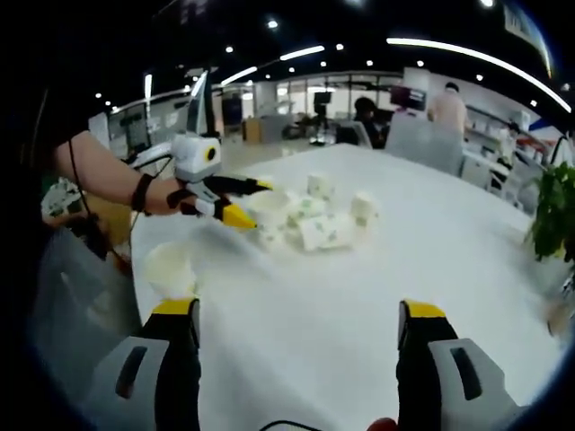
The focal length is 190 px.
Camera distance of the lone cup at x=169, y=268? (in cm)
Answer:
It's about 17.7 cm away.
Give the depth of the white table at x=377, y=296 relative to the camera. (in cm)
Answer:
23.1 cm or so.
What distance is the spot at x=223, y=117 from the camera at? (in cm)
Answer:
It's roughly 500.5 cm from the lens.
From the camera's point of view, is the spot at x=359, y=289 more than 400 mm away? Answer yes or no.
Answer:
no
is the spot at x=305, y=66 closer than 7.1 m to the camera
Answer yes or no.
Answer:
yes
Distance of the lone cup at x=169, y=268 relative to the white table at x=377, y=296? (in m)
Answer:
Best guess: 0.268 m.
